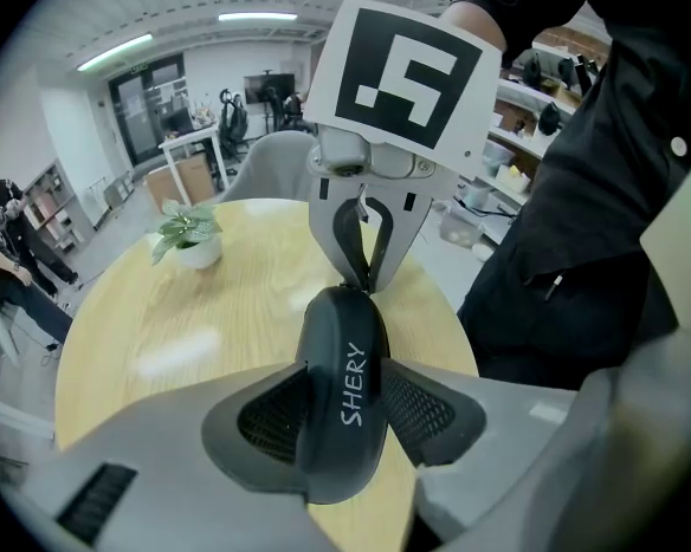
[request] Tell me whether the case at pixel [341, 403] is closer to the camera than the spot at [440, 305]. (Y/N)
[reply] Y.
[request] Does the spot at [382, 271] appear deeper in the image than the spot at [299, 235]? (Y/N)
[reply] N.
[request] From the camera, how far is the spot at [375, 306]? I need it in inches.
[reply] About 5.8 inches.
